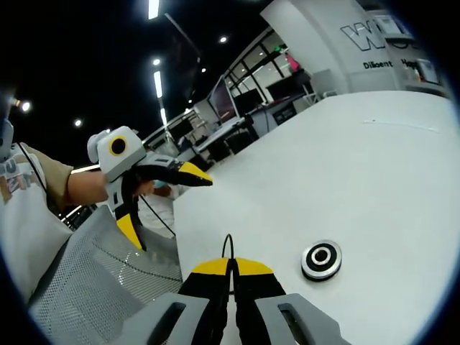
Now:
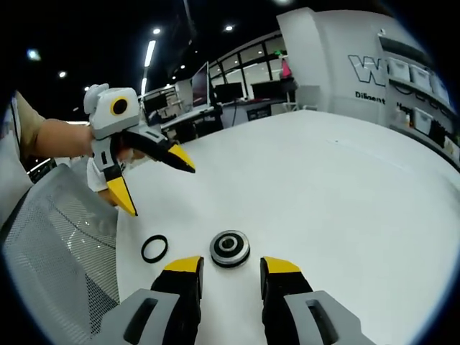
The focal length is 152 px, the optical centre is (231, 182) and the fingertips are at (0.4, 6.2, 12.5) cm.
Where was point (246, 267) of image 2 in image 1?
[338, 279]
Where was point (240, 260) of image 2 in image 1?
[333, 272]
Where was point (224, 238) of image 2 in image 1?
[316, 249]
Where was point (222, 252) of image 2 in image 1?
[315, 266]
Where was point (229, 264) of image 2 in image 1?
[322, 278]
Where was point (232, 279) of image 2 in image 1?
[325, 293]
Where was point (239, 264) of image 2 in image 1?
[331, 277]
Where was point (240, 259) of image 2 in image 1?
[333, 271]
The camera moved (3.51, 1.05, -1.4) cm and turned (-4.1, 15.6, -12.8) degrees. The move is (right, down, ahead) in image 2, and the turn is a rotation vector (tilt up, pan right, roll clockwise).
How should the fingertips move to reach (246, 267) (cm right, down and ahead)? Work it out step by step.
Same point in image 1: (338, 279)
Lens distortion: too large to triangulate
Estimated depth ~ 14.1 cm
Right of the camera ~ 1.6 cm
Down from the camera ~ 8.8 cm
From the fingertips = (right, down, depth) - fingertips = (1.6, 8.8, 14.1) - (0.4, 6.2, 12.5) = (1.2, 2.6, 1.6) cm
Between the fingers? no
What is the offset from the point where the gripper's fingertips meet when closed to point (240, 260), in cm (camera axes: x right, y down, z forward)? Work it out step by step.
Same point in image 1: (333, 272)
Lens distortion: too large to triangulate
Estimated depth ~ 13.5 cm
Right of the camera ~ 0.8 cm
Down from the camera ~ 7.6 cm
From the fingertips = (right, down, depth) - fingertips = (0.8, 7.6, 13.5) - (0.4, 6.2, 12.5) = (0.4, 1.4, 1.0) cm
Between the fingers? maybe
